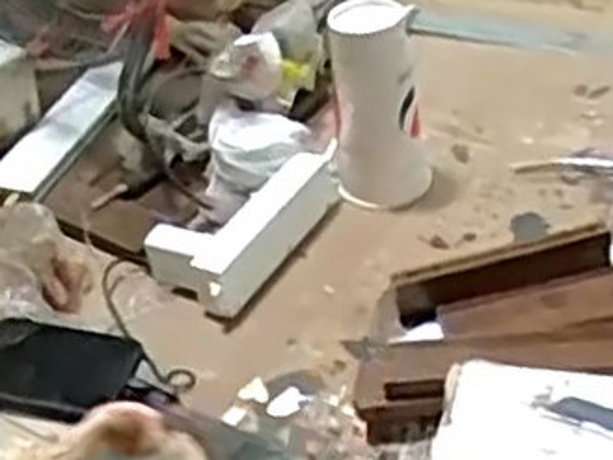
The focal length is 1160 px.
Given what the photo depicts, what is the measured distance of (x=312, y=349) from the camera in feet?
2.985

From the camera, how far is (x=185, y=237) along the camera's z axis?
952 millimetres

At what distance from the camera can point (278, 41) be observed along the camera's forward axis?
1.121 m

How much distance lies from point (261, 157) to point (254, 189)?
30 mm

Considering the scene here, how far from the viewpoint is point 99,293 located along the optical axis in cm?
98.1

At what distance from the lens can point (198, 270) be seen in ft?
3.075

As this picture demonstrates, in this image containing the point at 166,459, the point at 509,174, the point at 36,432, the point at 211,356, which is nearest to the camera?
the point at 166,459

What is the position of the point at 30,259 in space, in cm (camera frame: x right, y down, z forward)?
(-22.4, 2.4, 93.7)

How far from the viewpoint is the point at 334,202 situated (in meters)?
1.064

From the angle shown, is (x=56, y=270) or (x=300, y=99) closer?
(x=56, y=270)

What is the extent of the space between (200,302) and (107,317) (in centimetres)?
7.8

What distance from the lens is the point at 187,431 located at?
46.6 centimetres

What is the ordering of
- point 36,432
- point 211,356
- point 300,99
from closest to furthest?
point 36,432
point 211,356
point 300,99

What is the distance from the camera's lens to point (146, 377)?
89.4 cm

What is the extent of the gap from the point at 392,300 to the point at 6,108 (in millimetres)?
462

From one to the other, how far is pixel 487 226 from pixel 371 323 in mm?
152

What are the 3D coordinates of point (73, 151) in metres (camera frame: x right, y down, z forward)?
(-0.235, -0.079, 1.163)

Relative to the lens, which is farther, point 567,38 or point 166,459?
point 567,38

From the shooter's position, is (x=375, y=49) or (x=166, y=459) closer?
(x=166, y=459)

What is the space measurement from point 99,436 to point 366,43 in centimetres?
60.4

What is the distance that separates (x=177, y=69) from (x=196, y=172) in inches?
5.91

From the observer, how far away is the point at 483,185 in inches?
41.55

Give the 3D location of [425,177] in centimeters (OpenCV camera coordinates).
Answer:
(11.1, -4.9, 109.3)
